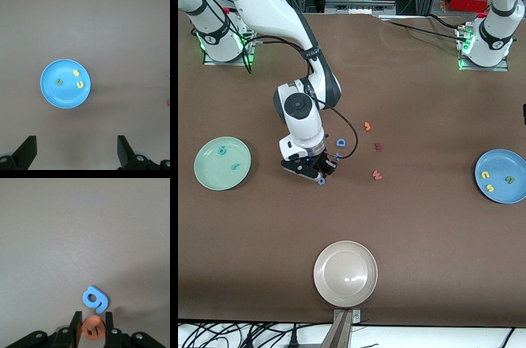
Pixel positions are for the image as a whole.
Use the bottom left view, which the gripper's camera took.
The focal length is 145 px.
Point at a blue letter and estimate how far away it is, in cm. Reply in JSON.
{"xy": [94, 299], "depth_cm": 18.6}
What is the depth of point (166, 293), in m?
0.176
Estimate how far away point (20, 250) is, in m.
0.200
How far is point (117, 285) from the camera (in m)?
0.183
